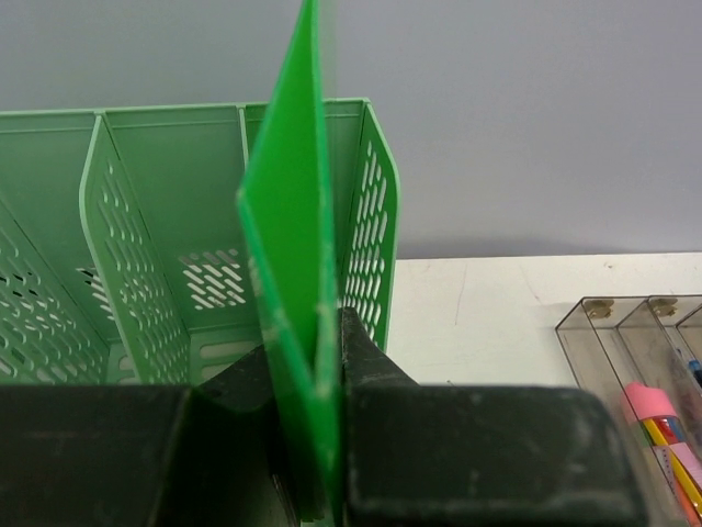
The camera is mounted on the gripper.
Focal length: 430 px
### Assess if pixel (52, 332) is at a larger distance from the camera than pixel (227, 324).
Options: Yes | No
No

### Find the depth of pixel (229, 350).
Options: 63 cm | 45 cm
45 cm

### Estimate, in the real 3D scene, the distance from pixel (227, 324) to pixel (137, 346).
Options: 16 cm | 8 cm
16 cm

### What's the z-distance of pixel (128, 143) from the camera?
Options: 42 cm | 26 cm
26 cm

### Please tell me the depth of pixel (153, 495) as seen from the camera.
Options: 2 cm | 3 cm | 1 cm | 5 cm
3 cm

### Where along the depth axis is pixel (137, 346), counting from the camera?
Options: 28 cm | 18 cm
28 cm

